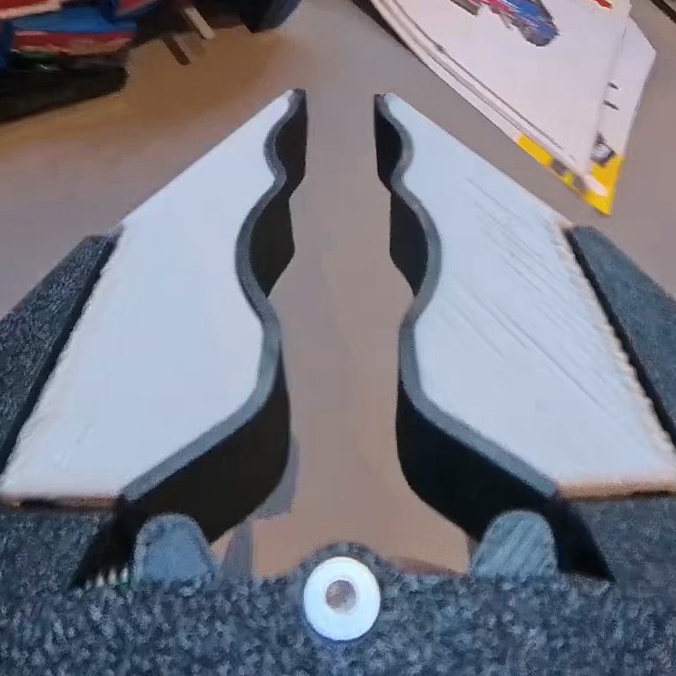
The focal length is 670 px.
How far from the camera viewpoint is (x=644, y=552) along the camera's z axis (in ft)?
0.213

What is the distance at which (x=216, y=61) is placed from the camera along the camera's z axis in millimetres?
219

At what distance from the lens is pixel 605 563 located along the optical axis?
2.55 inches

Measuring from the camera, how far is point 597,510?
0.223ft

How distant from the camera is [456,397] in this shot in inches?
3.00

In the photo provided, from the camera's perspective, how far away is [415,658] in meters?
0.056

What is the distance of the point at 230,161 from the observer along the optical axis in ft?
0.353
